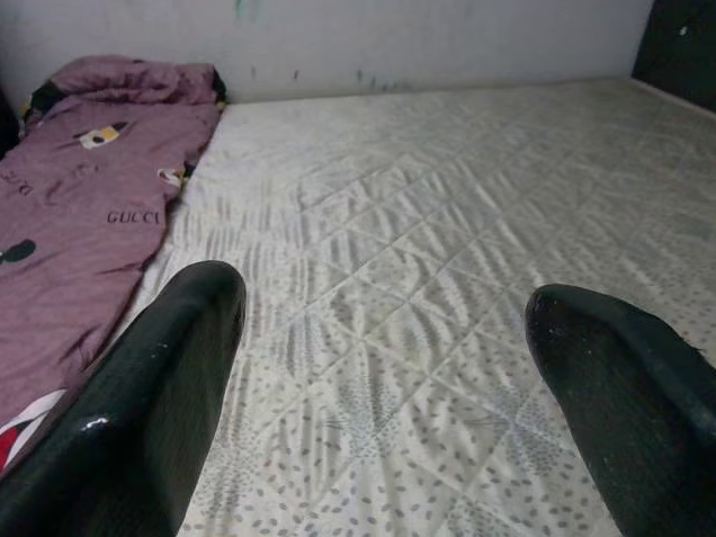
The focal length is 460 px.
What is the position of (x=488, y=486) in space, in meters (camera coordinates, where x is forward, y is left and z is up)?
(0.407, -0.116, -0.195)

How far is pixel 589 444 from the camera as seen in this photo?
0.080 m

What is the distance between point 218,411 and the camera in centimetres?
9.1

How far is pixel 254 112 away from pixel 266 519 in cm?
104.8

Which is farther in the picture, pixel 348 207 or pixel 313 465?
pixel 348 207

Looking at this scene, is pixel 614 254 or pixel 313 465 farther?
pixel 614 254

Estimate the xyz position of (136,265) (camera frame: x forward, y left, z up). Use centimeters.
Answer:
(68.4, 33.1, 0.5)

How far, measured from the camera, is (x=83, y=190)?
847 millimetres

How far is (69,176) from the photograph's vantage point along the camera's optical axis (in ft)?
2.917

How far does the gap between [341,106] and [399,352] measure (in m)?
0.882

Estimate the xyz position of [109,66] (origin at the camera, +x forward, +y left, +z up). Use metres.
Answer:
(1.153, 0.628, 0.510)

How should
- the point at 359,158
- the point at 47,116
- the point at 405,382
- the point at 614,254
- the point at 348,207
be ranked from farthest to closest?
1. the point at 47,116
2. the point at 359,158
3. the point at 348,207
4. the point at 614,254
5. the point at 405,382

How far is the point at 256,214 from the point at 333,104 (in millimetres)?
576

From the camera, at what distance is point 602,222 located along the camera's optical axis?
2.462 ft

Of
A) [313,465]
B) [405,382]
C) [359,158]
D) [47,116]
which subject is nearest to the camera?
[313,465]

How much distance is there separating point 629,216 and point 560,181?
14.8cm

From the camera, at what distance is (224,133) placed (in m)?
1.099

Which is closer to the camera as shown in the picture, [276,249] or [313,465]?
[313,465]

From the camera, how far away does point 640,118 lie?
43.85 inches

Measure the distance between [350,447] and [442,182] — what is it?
1.861ft

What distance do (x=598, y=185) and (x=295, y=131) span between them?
0.673 m

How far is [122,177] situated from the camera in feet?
2.859

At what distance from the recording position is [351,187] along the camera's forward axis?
0.863m
